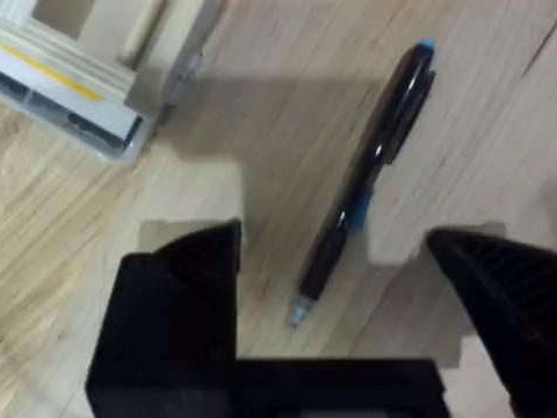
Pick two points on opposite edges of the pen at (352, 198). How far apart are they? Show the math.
Real span ≈ 14.7 cm
Edges: (291, 321), (431, 41)
Apparent span = sqrt((431 - 291)^2 + (321 - 41)^2) = 313 px
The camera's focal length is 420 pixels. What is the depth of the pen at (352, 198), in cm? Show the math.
Depth = focal length * real span / apparent span = 420 * 14.7 / 313 = 19.7 cm
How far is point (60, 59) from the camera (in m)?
0.121
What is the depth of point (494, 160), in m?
0.204
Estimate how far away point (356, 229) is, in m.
0.205
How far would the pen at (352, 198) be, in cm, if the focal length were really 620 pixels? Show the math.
Depth = focal length * real span / apparent span = 620 * 14.7 / 313 = 29.1 cm
